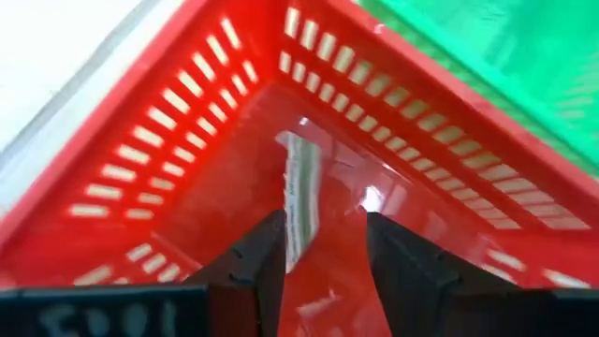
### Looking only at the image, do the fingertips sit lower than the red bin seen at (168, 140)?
Yes.

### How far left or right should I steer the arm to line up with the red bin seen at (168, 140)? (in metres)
Roughly 0.059 metres to the left.

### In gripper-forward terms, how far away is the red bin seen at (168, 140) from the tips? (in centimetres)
That'd be 1.0 centimetres.

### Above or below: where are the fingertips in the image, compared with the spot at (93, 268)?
The fingertips appear above the spot at (93, 268) in the image.

